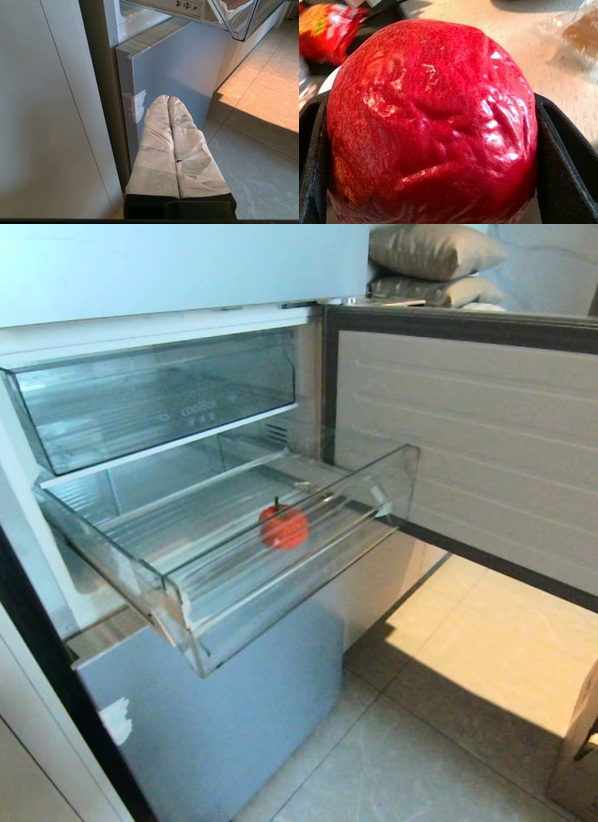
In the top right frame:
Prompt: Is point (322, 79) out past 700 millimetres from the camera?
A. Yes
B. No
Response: B.

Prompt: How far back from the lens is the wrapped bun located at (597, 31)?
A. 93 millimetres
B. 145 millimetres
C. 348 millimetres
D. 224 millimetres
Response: C.

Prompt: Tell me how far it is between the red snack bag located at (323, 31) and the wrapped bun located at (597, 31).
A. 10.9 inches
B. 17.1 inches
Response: A.

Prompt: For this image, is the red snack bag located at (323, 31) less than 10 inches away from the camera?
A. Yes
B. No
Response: B.

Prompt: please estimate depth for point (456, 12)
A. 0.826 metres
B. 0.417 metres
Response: B.

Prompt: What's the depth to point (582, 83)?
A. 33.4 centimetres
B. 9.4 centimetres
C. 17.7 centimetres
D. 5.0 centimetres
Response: A.

